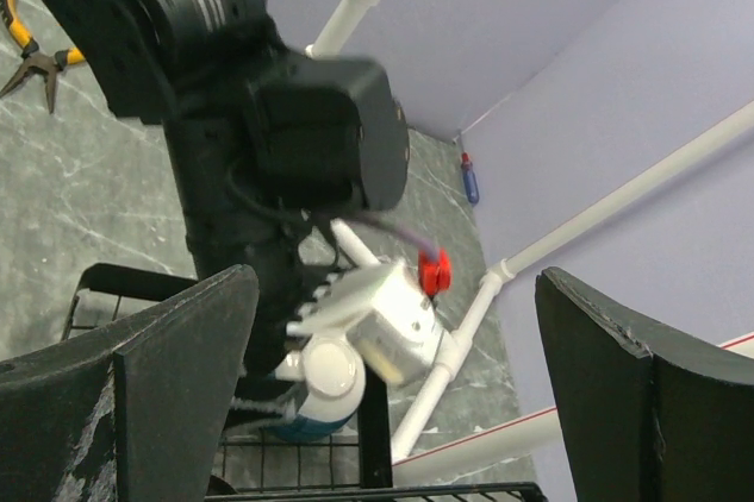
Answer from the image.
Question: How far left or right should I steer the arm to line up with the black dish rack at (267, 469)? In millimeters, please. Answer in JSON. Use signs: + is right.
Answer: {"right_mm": -133}

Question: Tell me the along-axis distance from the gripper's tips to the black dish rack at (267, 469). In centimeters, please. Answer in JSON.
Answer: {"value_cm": 4.4}

